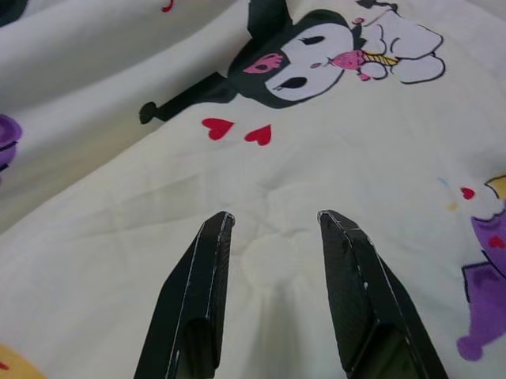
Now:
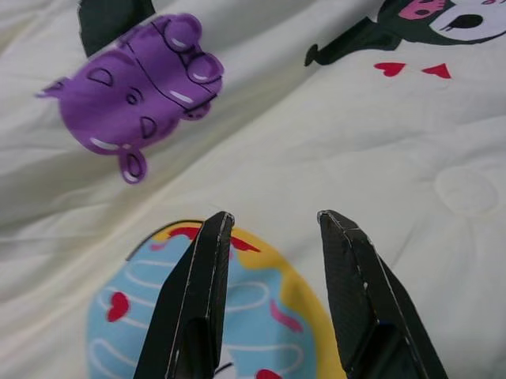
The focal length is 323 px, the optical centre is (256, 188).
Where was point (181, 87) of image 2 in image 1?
out of view
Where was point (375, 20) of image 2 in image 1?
[225, 76]
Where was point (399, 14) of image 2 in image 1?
[244, 70]
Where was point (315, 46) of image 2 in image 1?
[152, 103]
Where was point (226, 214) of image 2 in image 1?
on the gripper
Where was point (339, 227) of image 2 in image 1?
on the gripper
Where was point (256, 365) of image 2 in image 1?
out of view
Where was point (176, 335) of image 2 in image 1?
on the gripper
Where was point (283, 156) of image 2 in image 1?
[82, 237]
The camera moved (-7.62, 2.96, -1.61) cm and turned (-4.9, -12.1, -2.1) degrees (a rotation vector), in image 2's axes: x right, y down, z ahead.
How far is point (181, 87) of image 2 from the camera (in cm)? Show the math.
In image 1: out of view, so can't triangulate
Estimated depth ~ 21.1 cm
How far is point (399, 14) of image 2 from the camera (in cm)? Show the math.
In image 1: (244, 70)
Lens distortion: small
With the camera's turn undone = (244, 70) rotated by (4.9, 12.1, 2.1) degrees = (319, 36)
Shift in x = 319 - 399 = -80 px
Pixels from centre = 319 - 256 = 63 px
Depth = (focal length * move right - pixels from centre * move ahead) / shift = (323 * (-7.62) - 63 * (-1.61)) / (-80) = (-2461.26 - (-101.43)) / (-80) = -2359.83 / (-80) = 29.5 cm
